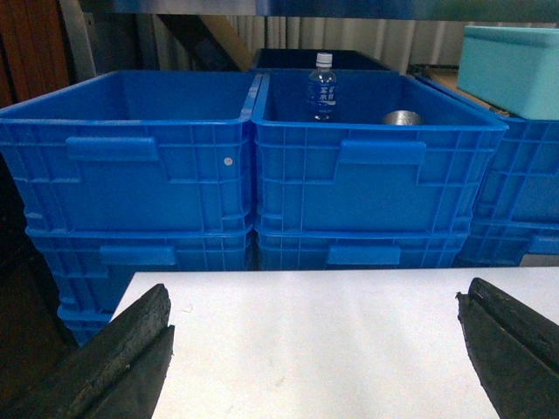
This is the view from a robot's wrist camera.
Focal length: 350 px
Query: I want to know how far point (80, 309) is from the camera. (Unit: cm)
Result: 55.6 cm.
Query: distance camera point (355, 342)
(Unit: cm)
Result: 39.9 cm.
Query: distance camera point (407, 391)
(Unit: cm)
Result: 34.7 cm.
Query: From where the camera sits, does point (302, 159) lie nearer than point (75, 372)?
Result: No.
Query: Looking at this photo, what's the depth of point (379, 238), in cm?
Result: 49.2 cm.
